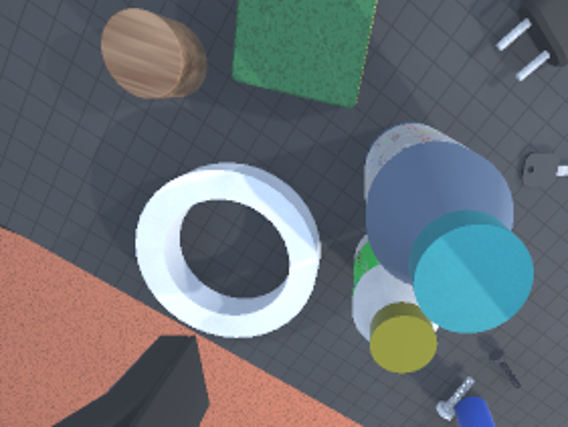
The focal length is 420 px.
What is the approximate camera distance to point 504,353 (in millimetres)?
268

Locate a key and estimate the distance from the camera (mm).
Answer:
[548, 168], 237 mm

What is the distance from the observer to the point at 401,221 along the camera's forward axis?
0.414 feet

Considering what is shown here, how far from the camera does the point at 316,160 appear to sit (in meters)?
0.266

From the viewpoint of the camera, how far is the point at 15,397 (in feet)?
4.017

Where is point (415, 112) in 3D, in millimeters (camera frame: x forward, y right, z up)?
(248, 78, 58)

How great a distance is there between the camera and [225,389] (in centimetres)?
111.1

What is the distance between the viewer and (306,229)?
0.831 feet

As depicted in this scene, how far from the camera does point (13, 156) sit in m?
0.300

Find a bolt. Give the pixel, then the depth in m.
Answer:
(498, 357), 0.268 m

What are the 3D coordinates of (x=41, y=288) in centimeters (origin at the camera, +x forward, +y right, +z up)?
(110.9, -55.3, -18.6)

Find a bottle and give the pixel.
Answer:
[459,245]

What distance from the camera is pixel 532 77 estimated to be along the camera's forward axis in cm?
23.0

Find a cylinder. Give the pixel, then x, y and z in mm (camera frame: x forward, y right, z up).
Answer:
(152, 55), at (231, -58, 73)
